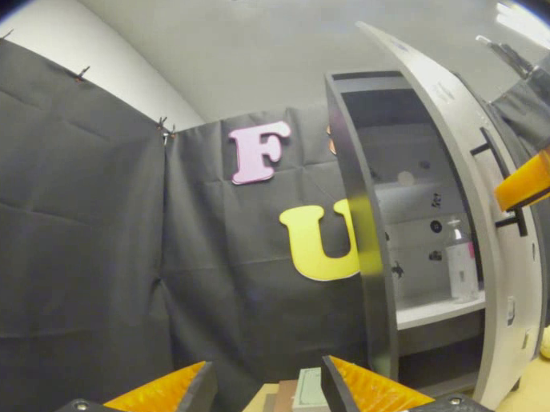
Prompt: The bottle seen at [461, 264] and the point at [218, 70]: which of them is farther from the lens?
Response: The point at [218, 70]

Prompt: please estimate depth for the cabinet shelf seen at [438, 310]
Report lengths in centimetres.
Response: 41.4 centimetres

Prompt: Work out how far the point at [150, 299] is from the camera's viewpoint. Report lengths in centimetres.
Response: 88.2 centimetres

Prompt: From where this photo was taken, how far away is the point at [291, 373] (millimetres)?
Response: 798 millimetres

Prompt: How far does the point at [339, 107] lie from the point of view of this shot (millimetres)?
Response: 540 millimetres

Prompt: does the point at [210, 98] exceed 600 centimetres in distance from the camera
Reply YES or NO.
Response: NO

